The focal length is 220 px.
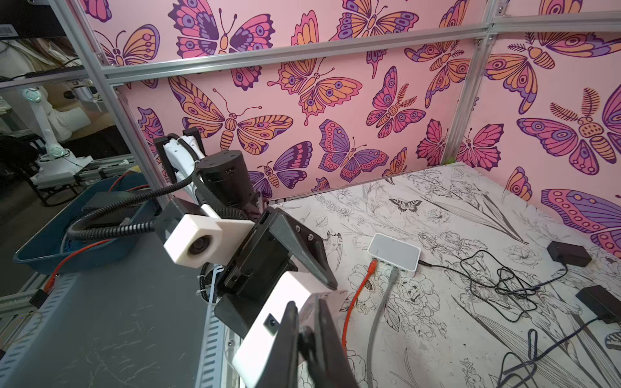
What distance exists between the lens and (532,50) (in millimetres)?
553

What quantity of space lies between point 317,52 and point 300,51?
4.4 centimetres

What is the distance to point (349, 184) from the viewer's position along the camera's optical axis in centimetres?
83.0

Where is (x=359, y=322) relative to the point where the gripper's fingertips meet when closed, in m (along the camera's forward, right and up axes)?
(0.312, 0.103, -0.182)

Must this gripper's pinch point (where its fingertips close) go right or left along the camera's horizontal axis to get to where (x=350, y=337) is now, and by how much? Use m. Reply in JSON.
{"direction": "right", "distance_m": 0.083}

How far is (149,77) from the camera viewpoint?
1.684 feet

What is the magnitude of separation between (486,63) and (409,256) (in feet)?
2.03

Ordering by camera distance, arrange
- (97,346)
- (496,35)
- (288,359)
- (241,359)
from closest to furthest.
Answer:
1. (288,359)
2. (241,359)
3. (97,346)
4. (496,35)

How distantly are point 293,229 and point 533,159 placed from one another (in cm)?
74.6

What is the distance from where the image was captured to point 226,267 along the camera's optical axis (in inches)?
9.13

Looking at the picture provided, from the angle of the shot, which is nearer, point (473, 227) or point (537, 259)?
point (537, 259)

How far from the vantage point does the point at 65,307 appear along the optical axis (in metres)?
0.48

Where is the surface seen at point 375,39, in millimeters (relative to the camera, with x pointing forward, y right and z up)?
(573, 187, 367)

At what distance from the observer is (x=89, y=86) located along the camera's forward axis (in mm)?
684

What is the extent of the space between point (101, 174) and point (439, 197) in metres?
1.31

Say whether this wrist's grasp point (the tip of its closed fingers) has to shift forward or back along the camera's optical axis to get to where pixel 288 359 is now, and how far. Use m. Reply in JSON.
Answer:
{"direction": "back", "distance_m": 0.030}

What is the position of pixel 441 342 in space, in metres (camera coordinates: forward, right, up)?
(0.370, 0.231, -0.244)

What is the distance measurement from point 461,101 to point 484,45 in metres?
0.15

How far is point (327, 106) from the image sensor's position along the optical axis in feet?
2.16

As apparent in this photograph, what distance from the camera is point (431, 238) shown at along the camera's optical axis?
1.766 feet

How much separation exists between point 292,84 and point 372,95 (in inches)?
9.87

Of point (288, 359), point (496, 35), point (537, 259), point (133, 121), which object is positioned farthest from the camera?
point (496, 35)

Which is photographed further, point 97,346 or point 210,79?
point 210,79

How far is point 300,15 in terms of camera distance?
535 millimetres

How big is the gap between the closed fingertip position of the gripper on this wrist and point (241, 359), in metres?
0.07

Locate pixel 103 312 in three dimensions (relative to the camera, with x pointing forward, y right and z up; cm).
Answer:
(46.1, -42.5, -24.4)

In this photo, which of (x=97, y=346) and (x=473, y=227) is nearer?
(x=97, y=346)
